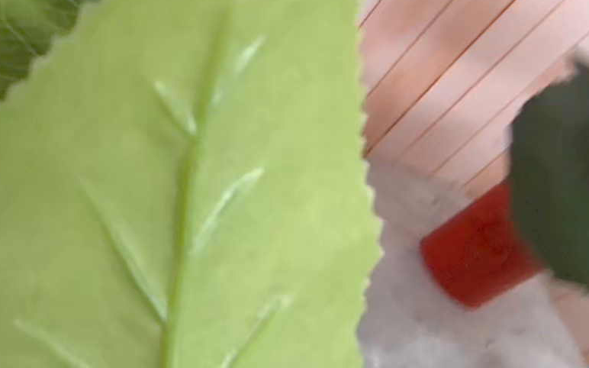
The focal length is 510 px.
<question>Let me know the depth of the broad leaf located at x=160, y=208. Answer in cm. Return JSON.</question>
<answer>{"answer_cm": 6.4}</answer>
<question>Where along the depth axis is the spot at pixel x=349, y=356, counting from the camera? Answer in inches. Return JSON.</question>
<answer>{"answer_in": 3.4}</answer>
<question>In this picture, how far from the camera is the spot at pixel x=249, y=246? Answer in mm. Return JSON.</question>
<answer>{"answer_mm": 71}</answer>
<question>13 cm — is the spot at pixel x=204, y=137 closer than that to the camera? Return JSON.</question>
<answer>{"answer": true}</answer>
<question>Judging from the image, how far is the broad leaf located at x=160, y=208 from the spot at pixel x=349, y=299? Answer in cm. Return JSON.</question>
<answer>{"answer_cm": 3.4}</answer>
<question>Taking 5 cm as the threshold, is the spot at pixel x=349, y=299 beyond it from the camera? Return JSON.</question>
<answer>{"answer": true}</answer>
